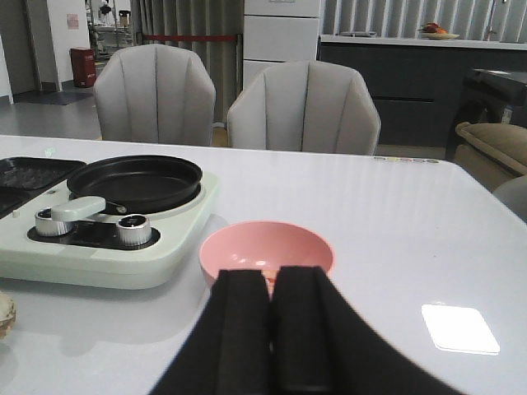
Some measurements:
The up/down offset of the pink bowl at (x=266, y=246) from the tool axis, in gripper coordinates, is 143 mm down.
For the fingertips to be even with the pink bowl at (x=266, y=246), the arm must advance 293 mm.
